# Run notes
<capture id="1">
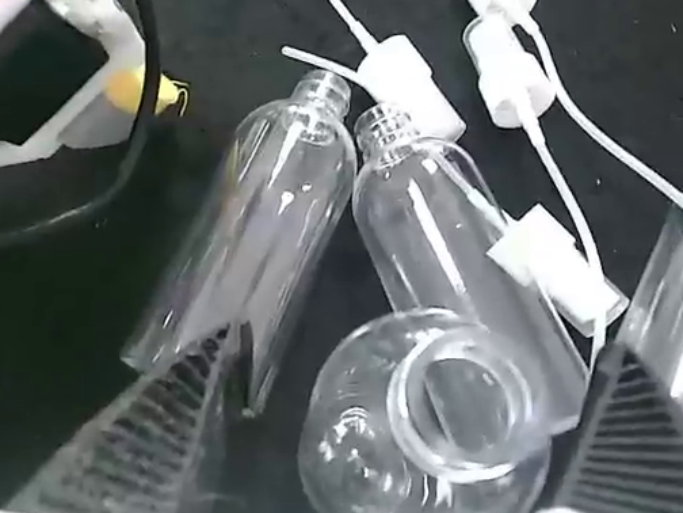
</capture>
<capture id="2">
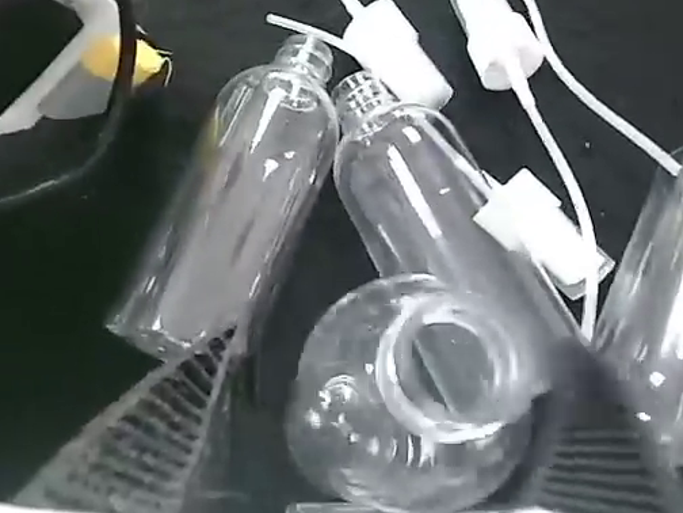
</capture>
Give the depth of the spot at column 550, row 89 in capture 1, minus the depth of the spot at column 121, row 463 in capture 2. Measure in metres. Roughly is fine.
0.13 m.
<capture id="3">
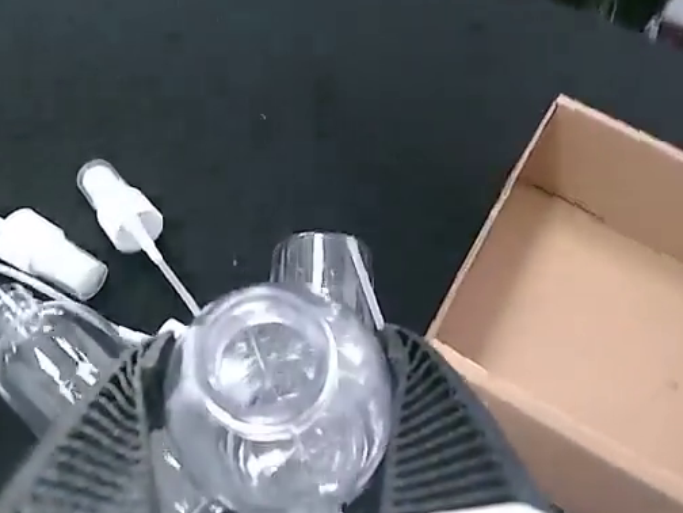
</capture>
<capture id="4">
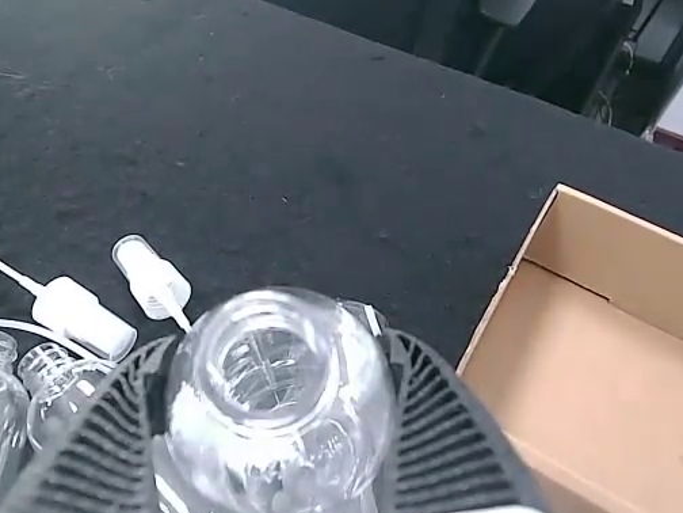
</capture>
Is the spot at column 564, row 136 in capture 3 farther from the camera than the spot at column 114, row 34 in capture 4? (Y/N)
N.
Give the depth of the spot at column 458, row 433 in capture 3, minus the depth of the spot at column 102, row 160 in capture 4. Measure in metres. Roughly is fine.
-0.23 m.
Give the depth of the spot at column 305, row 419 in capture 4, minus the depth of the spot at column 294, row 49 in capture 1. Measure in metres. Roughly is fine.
-0.12 m.
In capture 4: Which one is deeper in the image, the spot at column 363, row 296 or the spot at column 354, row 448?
The spot at column 363, row 296.
